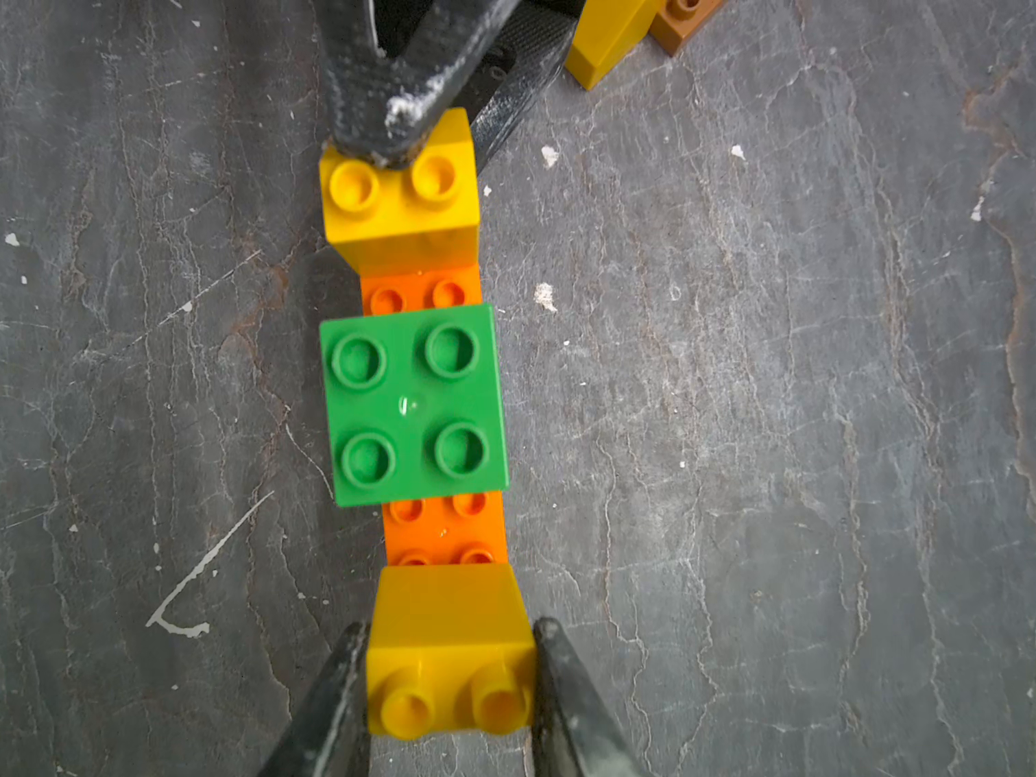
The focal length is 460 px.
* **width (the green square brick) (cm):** 4
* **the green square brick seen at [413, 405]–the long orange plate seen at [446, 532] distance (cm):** 3
